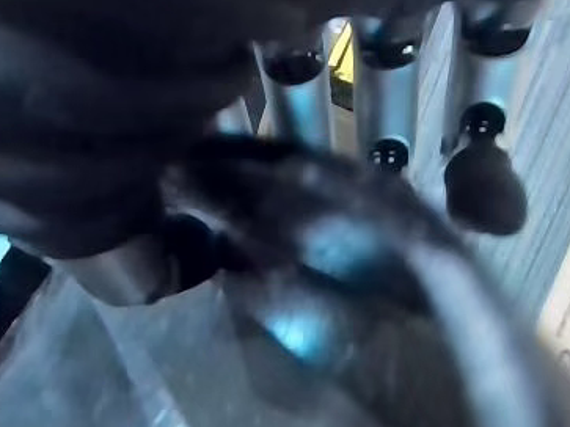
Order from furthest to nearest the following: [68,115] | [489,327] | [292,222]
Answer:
[292,222], [489,327], [68,115]

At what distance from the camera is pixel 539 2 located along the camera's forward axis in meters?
0.11

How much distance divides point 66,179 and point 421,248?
65 mm

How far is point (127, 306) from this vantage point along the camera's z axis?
0.372 feet

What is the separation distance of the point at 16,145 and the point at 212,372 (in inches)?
2.44

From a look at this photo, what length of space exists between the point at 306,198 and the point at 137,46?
0.06 metres

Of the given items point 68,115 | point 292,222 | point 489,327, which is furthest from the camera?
point 292,222

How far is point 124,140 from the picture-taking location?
2.83 inches

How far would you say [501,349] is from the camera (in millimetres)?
87

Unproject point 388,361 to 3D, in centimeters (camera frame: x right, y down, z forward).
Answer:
(2.0, 2.8, 9.2)

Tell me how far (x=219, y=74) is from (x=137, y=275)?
49 millimetres

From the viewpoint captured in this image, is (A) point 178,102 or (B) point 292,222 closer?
(A) point 178,102

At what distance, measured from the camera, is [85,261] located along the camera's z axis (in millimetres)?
94

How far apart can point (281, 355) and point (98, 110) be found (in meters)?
0.06

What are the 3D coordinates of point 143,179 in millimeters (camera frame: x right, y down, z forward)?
(-23, -5, 82)

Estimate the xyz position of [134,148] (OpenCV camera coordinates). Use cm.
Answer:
(-2.2, -0.9, 7.4)

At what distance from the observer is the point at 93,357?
13.7 cm

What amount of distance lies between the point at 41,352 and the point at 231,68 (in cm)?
11.4

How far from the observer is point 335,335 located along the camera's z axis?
0.10m

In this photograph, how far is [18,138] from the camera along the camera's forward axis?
2.59 inches

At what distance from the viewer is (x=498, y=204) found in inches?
5.21

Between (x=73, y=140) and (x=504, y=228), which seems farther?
(x=504, y=228)

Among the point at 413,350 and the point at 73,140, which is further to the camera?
the point at 413,350
